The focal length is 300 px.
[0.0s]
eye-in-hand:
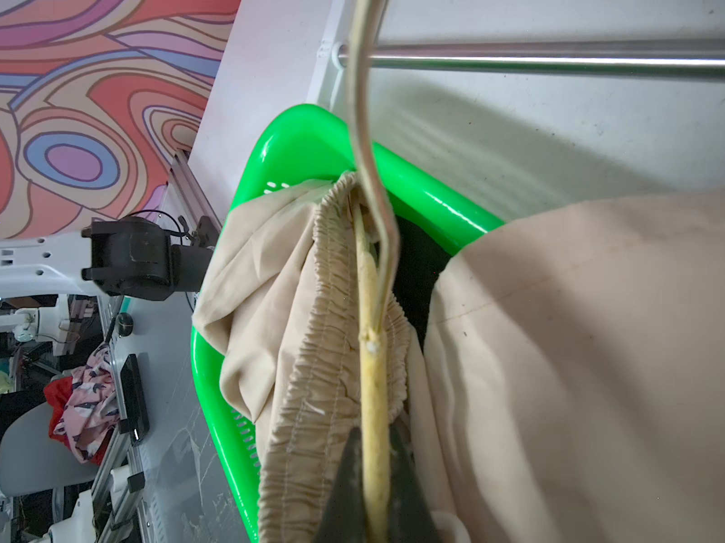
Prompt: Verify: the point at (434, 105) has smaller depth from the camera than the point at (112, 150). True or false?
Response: true

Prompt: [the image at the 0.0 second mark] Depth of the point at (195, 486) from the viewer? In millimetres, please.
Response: 487 mm

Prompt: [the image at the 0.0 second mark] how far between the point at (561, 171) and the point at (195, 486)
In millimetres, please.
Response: 615 mm

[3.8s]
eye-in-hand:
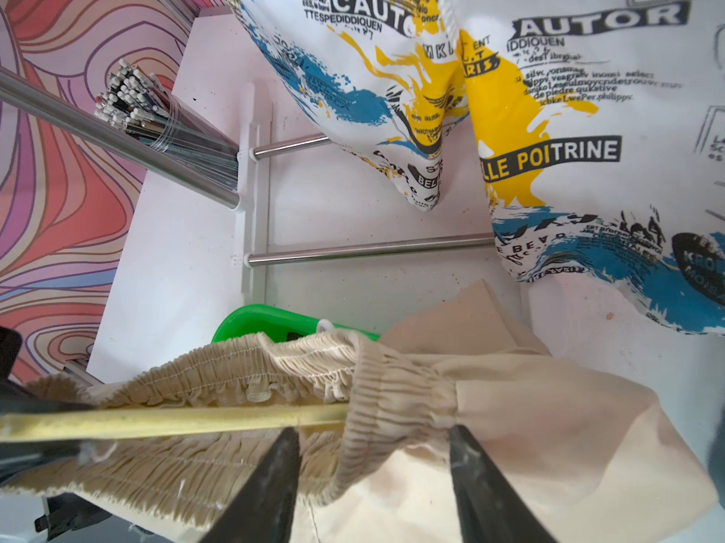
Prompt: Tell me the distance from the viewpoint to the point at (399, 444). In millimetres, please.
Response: 106 mm

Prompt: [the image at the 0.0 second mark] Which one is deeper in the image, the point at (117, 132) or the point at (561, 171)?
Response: the point at (117, 132)

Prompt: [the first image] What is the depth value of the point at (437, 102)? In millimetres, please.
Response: 251 mm

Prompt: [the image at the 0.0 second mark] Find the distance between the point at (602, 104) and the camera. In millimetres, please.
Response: 178 mm

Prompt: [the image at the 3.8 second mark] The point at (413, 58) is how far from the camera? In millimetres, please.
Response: 196 mm

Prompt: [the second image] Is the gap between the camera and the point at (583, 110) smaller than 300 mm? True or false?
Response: true

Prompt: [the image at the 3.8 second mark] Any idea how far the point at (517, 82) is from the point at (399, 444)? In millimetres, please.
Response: 194 mm

